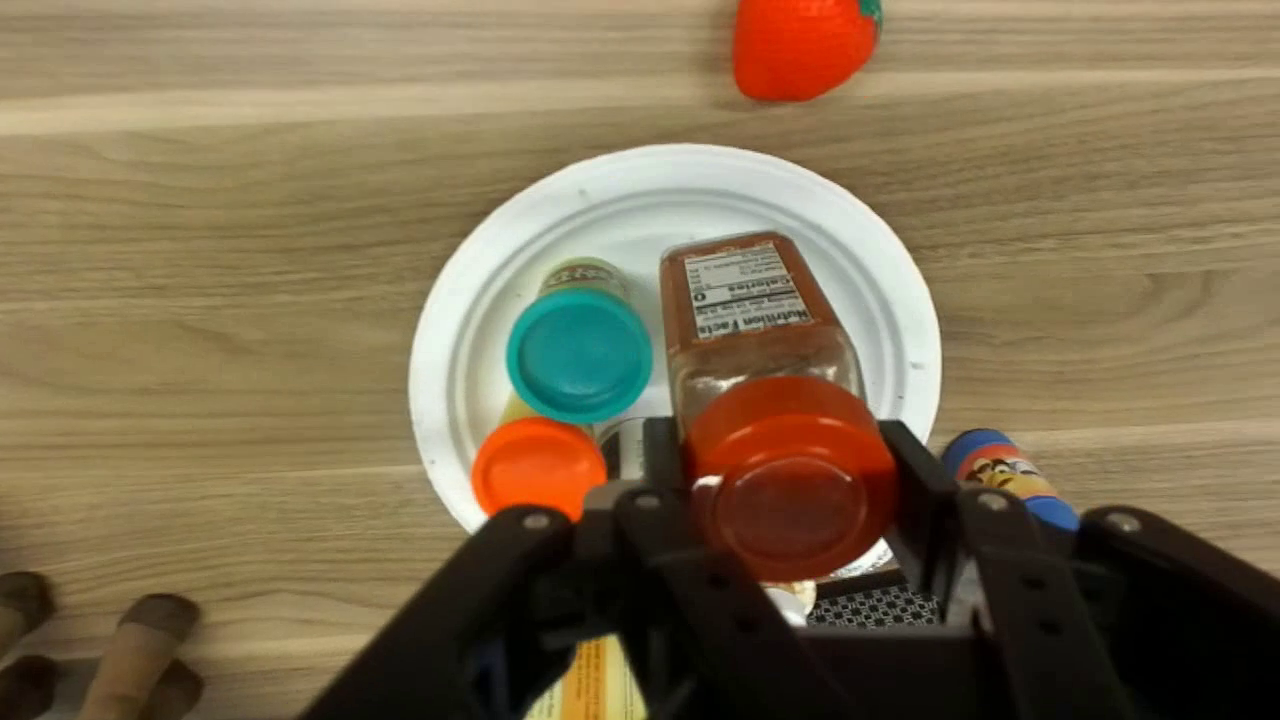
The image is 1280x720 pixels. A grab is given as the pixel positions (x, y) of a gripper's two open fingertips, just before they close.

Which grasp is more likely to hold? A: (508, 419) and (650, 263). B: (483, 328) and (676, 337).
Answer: B

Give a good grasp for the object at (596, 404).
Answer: [[485, 317], [674, 333]]

